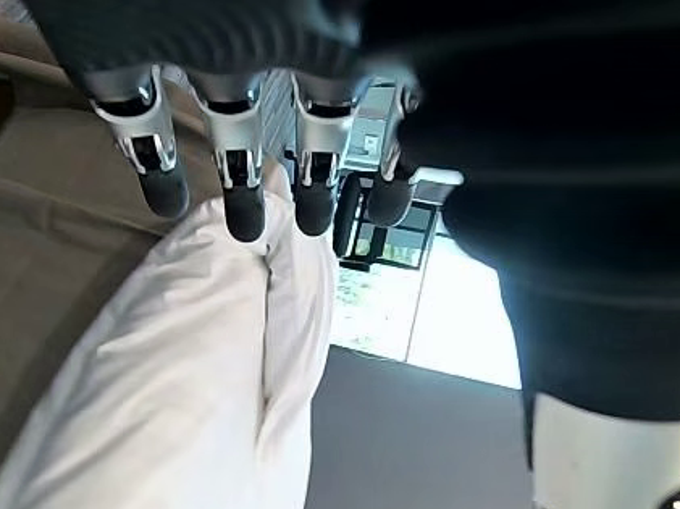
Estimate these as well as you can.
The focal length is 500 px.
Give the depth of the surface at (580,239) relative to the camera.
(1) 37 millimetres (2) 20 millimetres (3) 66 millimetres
(3)
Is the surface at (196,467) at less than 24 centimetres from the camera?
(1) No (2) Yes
(1)
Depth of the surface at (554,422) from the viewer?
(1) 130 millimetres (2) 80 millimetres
(2)
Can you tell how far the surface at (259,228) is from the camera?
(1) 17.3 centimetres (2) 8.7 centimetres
(1)
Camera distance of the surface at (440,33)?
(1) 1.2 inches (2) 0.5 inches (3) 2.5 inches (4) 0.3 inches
(3)
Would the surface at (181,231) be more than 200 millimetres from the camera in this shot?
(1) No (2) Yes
(2)
